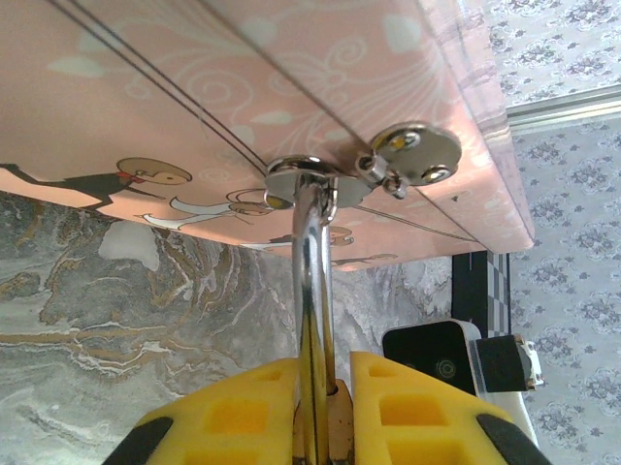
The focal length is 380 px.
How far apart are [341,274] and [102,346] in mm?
148

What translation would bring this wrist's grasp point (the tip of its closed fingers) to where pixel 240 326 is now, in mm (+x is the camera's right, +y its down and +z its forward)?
(-34, 6, 72)

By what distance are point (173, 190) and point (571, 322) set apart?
0.698m

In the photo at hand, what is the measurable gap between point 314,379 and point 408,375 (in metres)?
0.022

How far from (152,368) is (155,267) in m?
0.035

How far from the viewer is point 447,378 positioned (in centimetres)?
16.6

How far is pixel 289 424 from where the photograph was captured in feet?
0.208

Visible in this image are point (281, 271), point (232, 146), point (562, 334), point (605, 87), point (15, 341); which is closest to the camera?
point (232, 146)

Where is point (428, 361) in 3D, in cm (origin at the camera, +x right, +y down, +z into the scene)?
(5.1, 5.9, 17.2)

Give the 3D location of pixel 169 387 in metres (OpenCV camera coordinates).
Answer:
(-0.052, 0.055, 0.135)

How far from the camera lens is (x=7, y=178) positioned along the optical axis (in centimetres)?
7.3

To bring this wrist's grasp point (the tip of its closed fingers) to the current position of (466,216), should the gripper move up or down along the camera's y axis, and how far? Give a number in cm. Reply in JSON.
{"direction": "up", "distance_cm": 3.9}

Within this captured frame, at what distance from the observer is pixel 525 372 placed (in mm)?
159

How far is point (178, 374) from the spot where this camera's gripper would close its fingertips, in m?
0.070

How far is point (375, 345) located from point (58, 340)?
211 millimetres

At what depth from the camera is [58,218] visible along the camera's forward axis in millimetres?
108

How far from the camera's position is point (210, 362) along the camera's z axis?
151 millimetres

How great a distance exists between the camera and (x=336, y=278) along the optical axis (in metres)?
0.234

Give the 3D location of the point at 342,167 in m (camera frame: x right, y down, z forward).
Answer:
(0.005, -0.011, 0.066)

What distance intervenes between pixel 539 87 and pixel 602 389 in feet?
1.649

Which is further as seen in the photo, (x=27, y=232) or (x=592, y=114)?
(x=592, y=114)

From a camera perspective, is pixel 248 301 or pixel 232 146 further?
pixel 248 301

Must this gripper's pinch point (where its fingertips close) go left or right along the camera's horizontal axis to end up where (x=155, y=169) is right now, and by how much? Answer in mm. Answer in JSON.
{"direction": "left", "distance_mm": 31}

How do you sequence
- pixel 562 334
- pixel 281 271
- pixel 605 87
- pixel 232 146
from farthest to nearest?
pixel 605 87, pixel 562 334, pixel 281 271, pixel 232 146

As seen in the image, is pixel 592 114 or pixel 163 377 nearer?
pixel 163 377

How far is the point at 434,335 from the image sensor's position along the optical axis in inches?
6.84

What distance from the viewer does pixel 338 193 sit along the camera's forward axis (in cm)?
6.9
